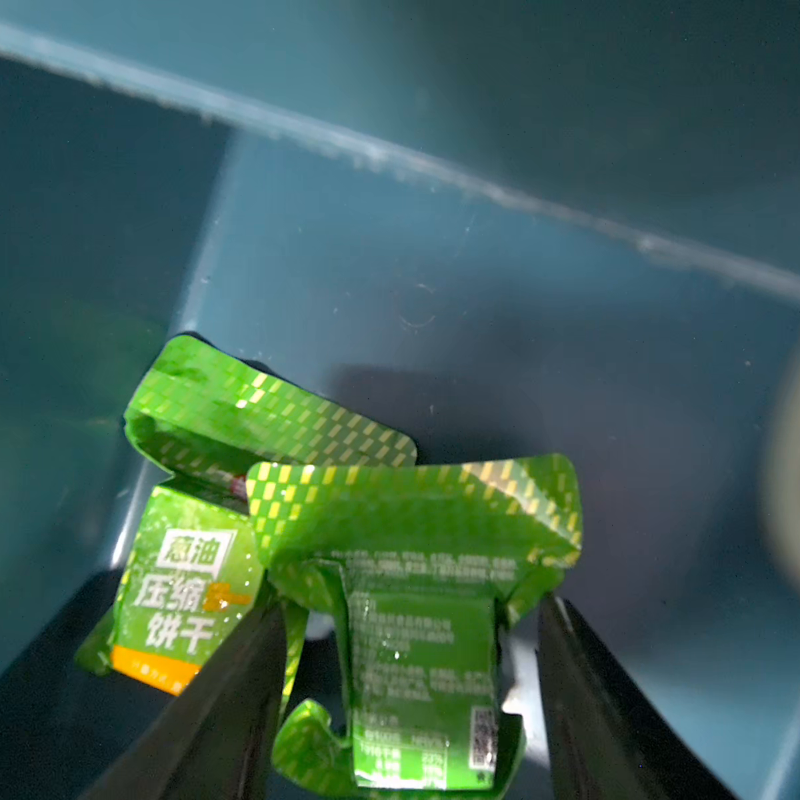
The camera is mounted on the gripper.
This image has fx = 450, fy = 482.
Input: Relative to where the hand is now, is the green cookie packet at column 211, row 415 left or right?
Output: left
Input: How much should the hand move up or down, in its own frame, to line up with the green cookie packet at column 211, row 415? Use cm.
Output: up: 3.3 cm
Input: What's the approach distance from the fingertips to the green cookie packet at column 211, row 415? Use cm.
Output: 3.3 cm
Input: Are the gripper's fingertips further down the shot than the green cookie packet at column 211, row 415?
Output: yes
